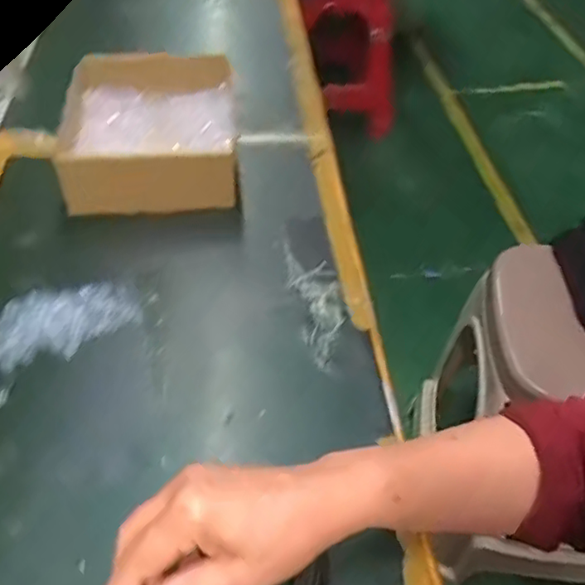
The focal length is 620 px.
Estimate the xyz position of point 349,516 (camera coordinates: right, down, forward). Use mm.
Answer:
(30, 120, 332)

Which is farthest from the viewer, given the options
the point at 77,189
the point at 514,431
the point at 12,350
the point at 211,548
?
the point at 77,189

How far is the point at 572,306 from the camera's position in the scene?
829 millimetres

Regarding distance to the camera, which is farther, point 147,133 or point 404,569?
point 147,133

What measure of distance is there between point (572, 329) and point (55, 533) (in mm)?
670

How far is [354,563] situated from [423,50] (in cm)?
210.6

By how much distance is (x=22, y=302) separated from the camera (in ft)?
1.783

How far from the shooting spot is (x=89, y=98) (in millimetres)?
741

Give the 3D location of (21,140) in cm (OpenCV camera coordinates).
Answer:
(-31.6, -17.7, 72.4)

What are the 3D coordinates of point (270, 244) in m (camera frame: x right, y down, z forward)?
(-0.022, -0.048, 0.611)

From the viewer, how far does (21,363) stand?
0.507 m

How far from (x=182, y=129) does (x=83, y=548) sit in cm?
48.0

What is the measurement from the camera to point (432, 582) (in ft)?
1.301

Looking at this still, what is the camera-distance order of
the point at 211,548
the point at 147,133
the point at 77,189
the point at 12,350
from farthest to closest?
the point at 147,133
the point at 77,189
the point at 12,350
the point at 211,548

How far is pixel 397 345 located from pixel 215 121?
1179 mm

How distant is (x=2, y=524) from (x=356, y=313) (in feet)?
1.044

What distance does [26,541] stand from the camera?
0.418m

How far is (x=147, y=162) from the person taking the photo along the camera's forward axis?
61.1 cm

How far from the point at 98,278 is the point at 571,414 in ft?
1.357

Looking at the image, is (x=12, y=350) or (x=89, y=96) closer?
(x=12, y=350)

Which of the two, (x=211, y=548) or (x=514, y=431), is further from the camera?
(x=514, y=431)

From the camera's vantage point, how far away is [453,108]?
1978mm

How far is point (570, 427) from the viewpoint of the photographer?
1.241 ft
